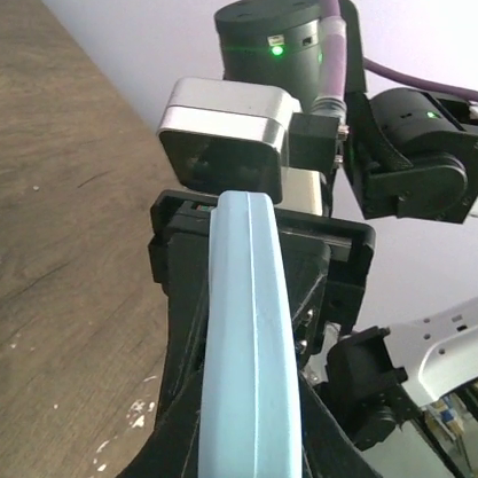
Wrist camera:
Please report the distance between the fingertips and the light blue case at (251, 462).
That's about 3.9 cm.
